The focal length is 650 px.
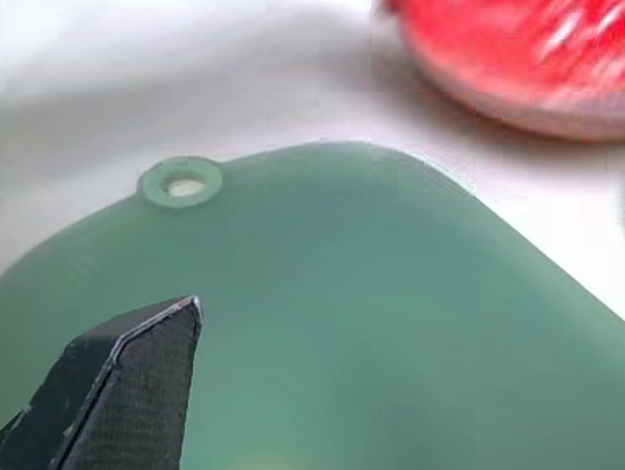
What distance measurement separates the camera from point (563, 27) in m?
0.28

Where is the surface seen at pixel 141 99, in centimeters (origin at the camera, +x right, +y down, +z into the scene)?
(-8.8, -7.0, 34.6)

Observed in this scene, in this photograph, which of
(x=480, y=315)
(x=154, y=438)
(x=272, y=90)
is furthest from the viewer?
(x=272, y=90)

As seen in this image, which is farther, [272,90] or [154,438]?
[272,90]

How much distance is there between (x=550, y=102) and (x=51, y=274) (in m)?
0.22

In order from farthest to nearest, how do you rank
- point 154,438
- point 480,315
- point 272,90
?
point 272,90 > point 480,315 > point 154,438

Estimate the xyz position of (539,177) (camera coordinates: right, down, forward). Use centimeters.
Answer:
(10.5, -2.7, 29.4)

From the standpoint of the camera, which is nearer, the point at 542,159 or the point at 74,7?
the point at 542,159

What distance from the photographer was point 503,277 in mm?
250

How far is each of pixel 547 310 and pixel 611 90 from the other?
10.6 centimetres

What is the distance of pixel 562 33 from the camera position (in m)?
0.28

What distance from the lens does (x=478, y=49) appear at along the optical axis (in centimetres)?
28.7

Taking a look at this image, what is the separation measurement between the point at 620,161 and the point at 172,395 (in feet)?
0.91

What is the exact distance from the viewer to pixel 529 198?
28.4 centimetres

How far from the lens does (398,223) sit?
10.70 inches

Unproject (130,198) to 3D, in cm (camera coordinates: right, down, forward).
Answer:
(-7.7, -1.5, 28.4)

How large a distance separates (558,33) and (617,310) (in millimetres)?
125

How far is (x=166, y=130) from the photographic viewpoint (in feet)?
1.07

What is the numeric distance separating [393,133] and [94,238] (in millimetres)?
148

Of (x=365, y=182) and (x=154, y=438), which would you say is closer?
(x=154, y=438)

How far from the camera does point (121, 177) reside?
0.30 metres

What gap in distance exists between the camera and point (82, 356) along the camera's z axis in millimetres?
75
